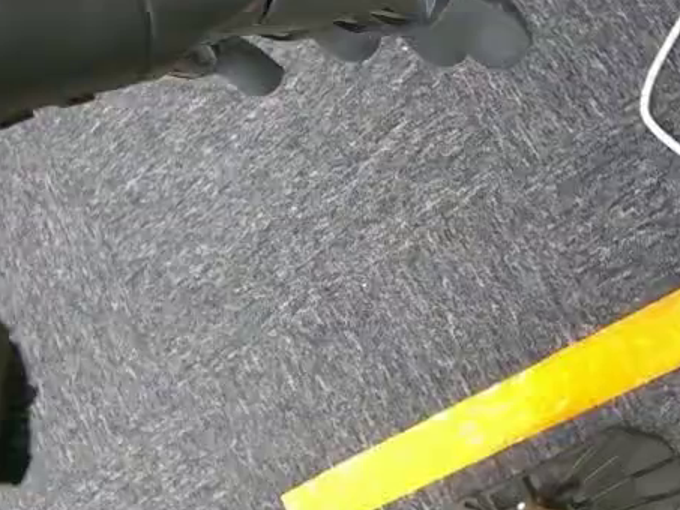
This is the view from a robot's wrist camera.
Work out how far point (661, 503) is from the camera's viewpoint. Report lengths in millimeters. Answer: 522 millimeters
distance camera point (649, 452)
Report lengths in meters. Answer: 0.531 meters
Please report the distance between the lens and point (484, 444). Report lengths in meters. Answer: 0.611 meters
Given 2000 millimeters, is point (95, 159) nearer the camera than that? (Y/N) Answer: Y
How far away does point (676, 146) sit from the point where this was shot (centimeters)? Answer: 54.2 centimeters
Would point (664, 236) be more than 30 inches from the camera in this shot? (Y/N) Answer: N
